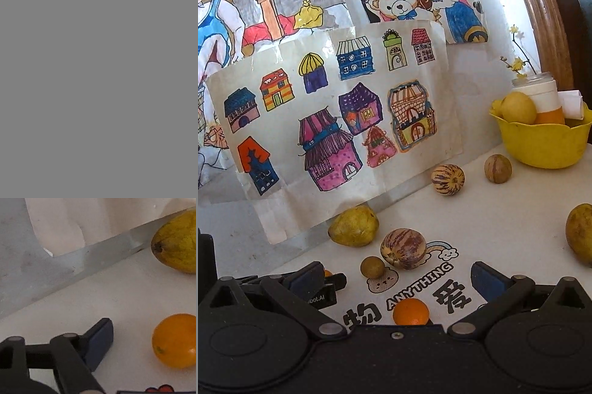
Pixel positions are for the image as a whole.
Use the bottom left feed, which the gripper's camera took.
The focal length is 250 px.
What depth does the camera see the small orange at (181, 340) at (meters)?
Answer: Roughly 0.136 meters from the viewpoint.
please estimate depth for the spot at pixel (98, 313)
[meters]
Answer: 0.186 meters, roughly.
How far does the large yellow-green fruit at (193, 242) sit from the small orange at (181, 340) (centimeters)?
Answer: Around 7.8 centimeters, point to point.
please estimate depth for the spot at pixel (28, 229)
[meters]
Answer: Approximately 0.162 meters.
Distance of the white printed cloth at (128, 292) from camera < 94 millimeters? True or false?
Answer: false
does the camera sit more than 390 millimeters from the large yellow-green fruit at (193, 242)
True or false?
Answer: false
